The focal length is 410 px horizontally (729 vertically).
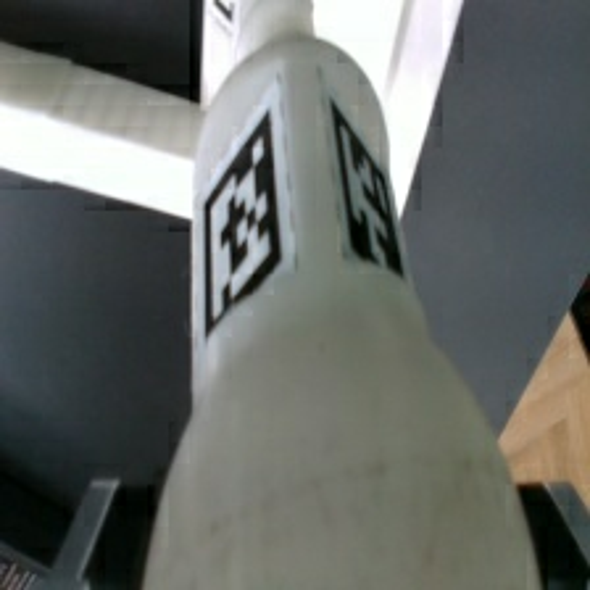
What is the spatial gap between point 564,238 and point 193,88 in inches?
9.05

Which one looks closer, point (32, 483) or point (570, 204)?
point (570, 204)

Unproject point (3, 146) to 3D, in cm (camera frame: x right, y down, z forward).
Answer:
(-13.6, -3.7, 19.1)

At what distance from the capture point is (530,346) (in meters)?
0.299

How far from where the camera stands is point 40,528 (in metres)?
0.344

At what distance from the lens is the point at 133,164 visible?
0.648ft

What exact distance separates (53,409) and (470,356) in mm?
306

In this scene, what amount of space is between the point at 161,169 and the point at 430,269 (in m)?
0.168

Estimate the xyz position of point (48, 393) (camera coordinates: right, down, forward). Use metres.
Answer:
(-0.182, 0.042, 0.303)

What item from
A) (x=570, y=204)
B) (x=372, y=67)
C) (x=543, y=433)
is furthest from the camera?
(x=543, y=433)

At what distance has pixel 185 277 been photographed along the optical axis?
10.45 inches

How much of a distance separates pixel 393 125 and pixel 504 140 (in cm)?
8.3

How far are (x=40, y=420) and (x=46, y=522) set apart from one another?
6.6 centimetres

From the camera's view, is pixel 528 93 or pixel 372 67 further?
pixel 528 93

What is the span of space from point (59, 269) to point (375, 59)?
203 millimetres

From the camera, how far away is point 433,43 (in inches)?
6.94

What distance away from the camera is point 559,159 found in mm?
239

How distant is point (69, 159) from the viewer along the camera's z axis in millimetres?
195

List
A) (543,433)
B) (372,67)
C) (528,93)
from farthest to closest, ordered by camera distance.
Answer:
(543,433) > (528,93) > (372,67)

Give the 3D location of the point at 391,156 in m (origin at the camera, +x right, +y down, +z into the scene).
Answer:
(0.044, -0.036, 0.198)

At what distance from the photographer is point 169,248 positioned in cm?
25.6

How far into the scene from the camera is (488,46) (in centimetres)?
21.2

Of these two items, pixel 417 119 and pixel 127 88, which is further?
pixel 127 88
